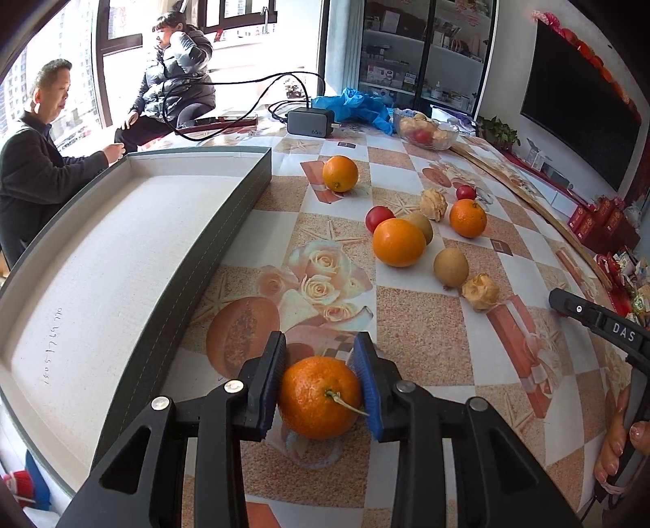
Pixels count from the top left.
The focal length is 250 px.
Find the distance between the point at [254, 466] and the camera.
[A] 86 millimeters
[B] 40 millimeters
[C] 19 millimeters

A

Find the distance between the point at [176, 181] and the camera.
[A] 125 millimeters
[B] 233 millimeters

B

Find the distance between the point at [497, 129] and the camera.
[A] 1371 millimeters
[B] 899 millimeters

A

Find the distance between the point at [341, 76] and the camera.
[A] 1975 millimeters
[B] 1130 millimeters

B

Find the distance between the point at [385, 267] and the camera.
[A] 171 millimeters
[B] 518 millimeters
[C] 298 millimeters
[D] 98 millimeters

A

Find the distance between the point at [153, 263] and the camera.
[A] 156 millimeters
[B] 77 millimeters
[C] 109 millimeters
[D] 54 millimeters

A

